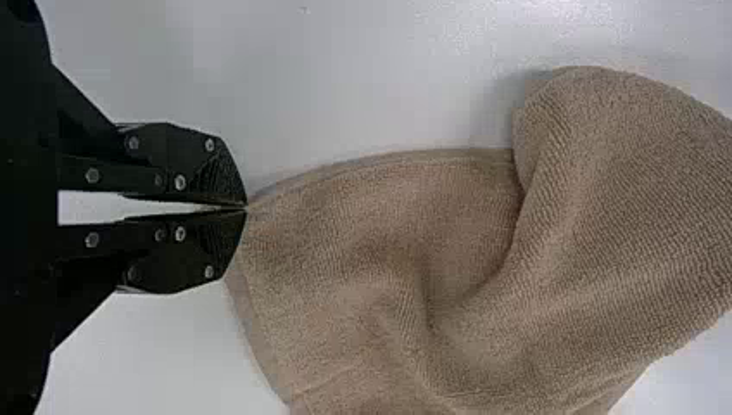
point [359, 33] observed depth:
7.3 inches
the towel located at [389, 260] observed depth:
8.9 inches
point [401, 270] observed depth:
9.0 inches
